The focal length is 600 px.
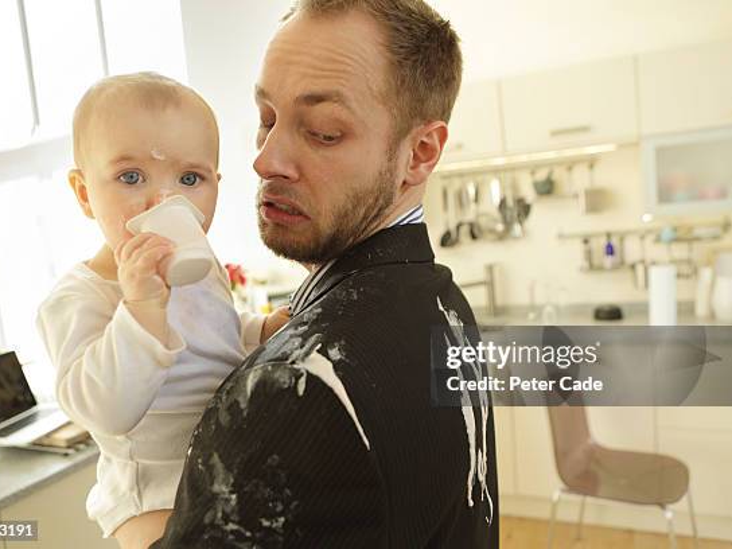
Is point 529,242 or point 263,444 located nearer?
point 263,444

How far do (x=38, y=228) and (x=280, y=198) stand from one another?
2.08 m

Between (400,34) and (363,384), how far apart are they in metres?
0.46

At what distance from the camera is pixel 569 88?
2.94 m

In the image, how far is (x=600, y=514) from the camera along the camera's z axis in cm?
299

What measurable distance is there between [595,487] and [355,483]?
2077 mm

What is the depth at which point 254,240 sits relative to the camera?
3.66 m

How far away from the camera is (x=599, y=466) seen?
7.94 feet

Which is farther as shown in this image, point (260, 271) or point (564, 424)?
point (260, 271)

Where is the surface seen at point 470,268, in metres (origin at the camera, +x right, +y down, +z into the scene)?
(0.62, -0.04, 3.57)

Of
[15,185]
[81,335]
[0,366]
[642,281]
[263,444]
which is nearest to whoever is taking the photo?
[263,444]

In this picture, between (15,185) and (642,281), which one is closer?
(15,185)

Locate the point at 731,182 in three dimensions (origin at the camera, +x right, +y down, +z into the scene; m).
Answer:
(1.74, -0.44, 2.86)

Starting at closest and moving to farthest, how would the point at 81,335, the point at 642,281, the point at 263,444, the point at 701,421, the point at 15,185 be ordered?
the point at 263,444, the point at 81,335, the point at 15,185, the point at 701,421, the point at 642,281

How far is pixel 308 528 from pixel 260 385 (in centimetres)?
13

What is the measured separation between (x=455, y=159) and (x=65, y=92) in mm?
1882

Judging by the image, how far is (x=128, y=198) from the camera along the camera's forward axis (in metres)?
0.78

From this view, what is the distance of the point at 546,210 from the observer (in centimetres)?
342

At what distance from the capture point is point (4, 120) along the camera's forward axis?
2.20 metres

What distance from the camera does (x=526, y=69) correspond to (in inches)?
133

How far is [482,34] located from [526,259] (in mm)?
1325

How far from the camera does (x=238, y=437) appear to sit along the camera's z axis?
1.73 feet

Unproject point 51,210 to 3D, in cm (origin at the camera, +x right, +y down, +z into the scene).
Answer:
(-130, -26, 244)
